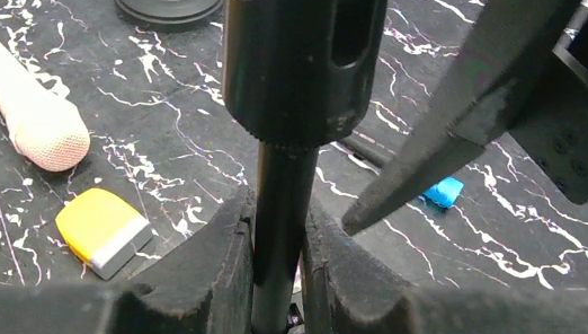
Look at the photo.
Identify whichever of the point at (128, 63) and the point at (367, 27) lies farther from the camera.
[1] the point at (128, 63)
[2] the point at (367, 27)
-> [1]
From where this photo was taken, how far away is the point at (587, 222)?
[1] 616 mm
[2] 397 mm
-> [2]
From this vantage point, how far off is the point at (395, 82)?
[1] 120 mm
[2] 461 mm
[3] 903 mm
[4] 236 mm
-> [2]
